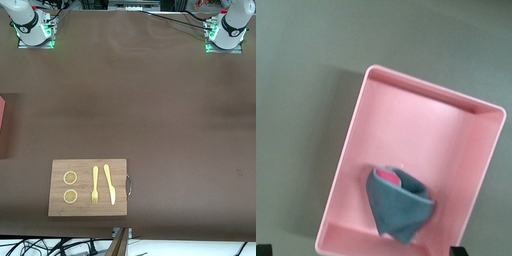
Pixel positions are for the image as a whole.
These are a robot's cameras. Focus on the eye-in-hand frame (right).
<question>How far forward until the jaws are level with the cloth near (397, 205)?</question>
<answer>37.8 centimeters.</answer>
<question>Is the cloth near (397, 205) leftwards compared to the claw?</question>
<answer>No.</answer>
